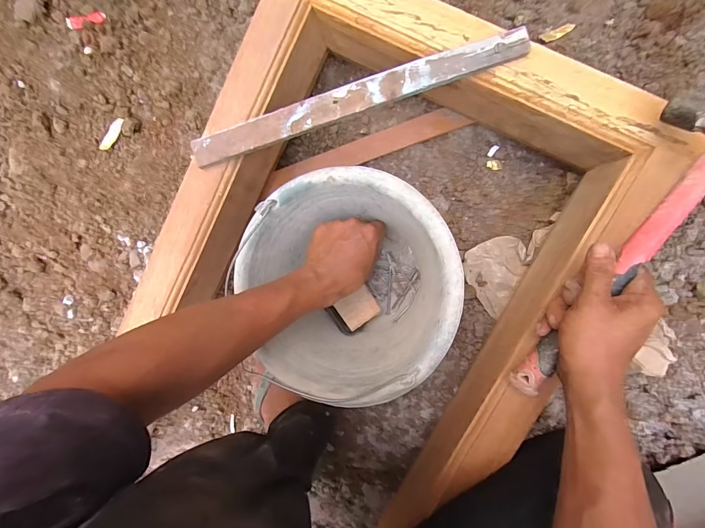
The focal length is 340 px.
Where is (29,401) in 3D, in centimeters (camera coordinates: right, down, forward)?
(-18.2, 7.8, 19.1)

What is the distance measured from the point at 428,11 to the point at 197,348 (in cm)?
40.7

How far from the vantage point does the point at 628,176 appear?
1.167 ft

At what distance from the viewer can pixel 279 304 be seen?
35.1cm

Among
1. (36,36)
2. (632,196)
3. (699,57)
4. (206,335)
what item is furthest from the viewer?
(36,36)

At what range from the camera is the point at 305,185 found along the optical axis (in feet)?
1.262

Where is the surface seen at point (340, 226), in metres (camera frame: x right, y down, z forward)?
(-0.015, -0.047, 0.428)

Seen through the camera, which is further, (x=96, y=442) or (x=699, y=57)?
(x=699, y=57)

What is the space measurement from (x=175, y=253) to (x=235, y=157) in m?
0.141

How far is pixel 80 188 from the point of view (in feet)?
1.882

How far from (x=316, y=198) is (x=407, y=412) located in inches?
14.10

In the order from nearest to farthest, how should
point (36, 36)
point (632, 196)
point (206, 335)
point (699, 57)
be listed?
point (206, 335) < point (632, 196) < point (699, 57) < point (36, 36)

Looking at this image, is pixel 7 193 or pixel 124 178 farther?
pixel 7 193

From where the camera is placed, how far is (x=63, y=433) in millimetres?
173

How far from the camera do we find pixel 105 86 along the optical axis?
55.0cm

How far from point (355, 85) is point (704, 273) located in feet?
1.711

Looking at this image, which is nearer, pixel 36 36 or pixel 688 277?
pixel 688 277

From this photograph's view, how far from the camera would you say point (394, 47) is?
383 millimetres

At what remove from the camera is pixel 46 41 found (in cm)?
56.0

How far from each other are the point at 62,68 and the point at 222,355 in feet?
1.939

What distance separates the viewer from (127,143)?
22.10 inches

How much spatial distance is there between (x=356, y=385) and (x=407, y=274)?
0.623ft

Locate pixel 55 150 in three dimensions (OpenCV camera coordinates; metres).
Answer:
(-0.500, -0.190, 0.572)
